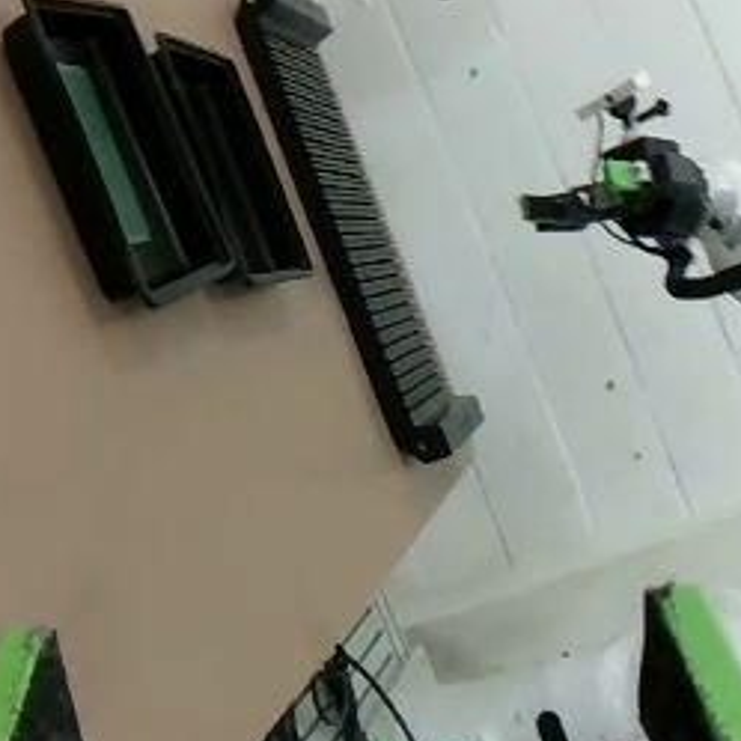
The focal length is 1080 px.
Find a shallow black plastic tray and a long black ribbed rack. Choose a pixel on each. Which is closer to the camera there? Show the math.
Shallow black plastic tray: at (233, 144), depth ≈ 82.5 cm
Long black ribbed rack: at (432, 421), depth ≈ 97.5 cm
Compare the depths: 82.5 < 97.5
Closer: shallow black plastic tray
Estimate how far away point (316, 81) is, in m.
1.104
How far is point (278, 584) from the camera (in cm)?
65.1
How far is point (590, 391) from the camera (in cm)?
211.5
